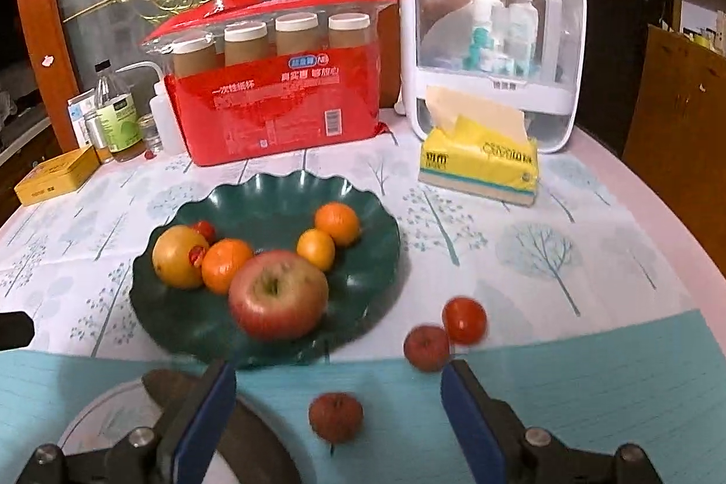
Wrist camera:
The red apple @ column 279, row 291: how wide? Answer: around 64 millimetres
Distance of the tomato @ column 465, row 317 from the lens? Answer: around 228 millimetres
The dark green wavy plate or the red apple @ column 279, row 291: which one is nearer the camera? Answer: the red apple
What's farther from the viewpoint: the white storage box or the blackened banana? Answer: the white storage box
